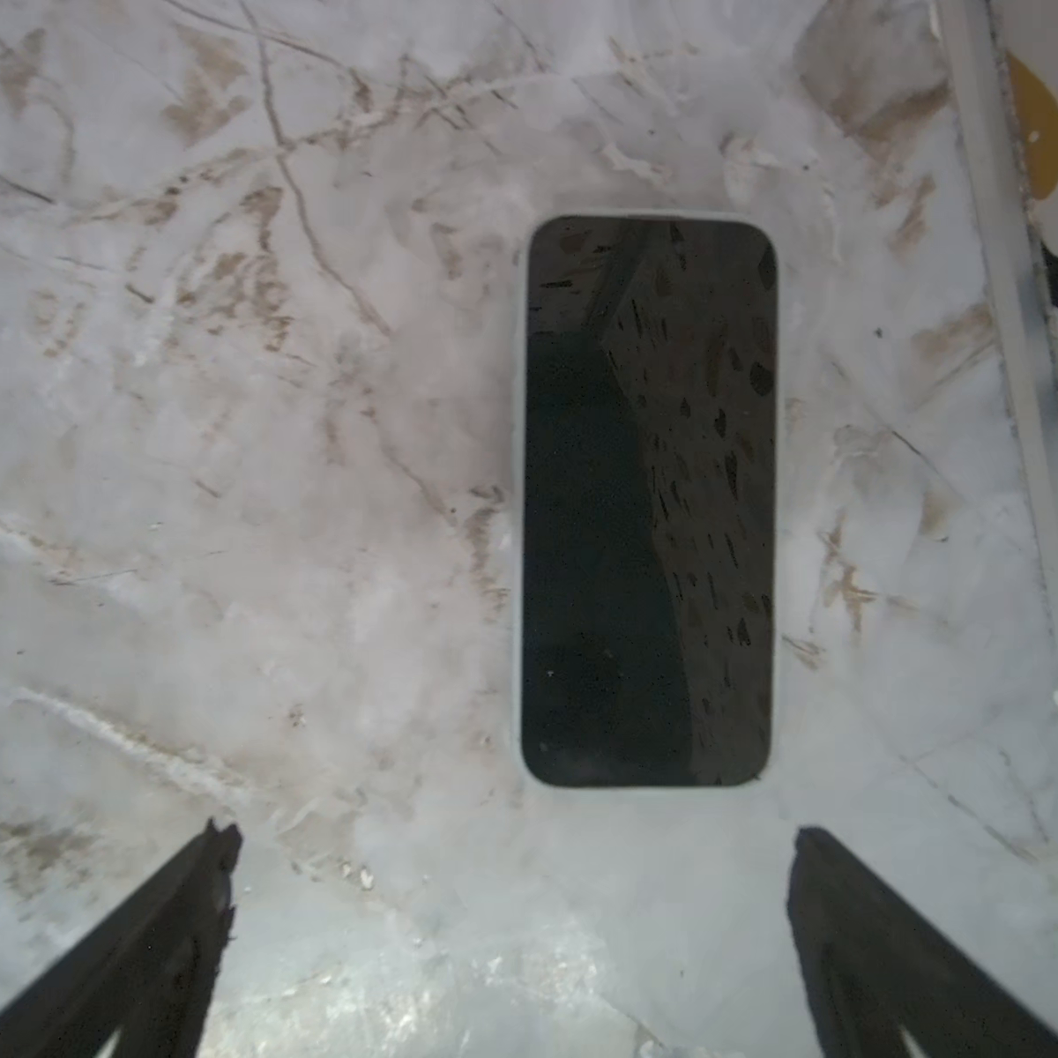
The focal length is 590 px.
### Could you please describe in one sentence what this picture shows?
A smartphone with a dark, reflective screen lies on a pale marble-patterned surface with brown veins, with two dark gripper fingers visible at the bottom corners.

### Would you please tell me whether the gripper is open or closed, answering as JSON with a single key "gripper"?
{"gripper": "open"}

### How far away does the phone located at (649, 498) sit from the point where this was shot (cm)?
16.4

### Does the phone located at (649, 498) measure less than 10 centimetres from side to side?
yep

